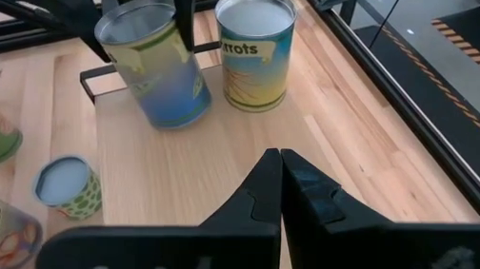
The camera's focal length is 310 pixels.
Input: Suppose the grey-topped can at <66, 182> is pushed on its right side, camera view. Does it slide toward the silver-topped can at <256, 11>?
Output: no
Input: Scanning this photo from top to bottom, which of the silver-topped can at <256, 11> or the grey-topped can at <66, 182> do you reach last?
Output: the grey-topped can
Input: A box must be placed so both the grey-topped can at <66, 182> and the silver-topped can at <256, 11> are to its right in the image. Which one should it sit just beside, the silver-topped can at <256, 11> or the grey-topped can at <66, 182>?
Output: the grey-topped can
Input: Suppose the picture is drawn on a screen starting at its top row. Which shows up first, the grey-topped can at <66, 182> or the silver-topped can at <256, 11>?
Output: the silver-topped can
